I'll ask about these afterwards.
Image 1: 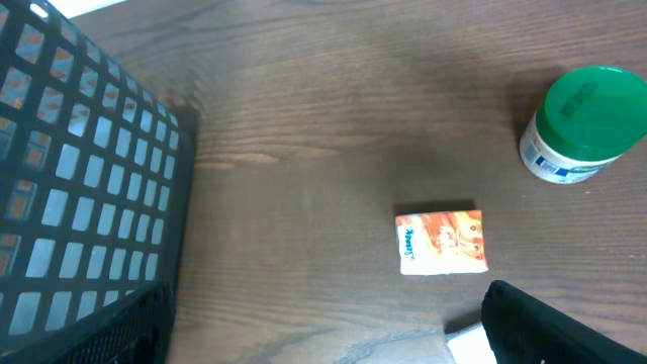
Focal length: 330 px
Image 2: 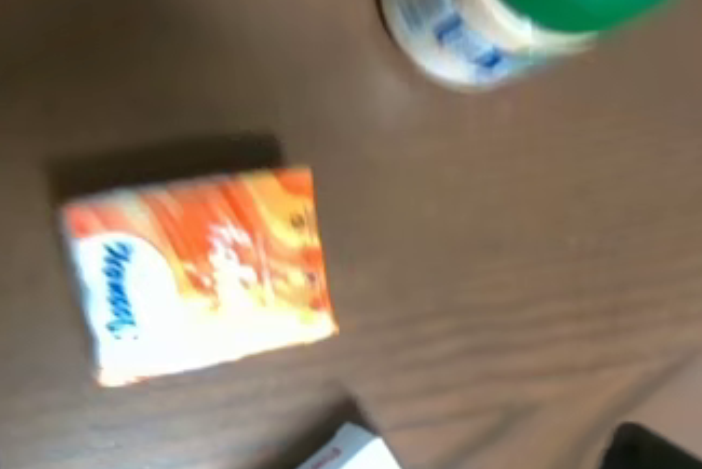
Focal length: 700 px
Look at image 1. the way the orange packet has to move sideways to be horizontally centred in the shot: left.
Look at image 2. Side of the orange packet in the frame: left.
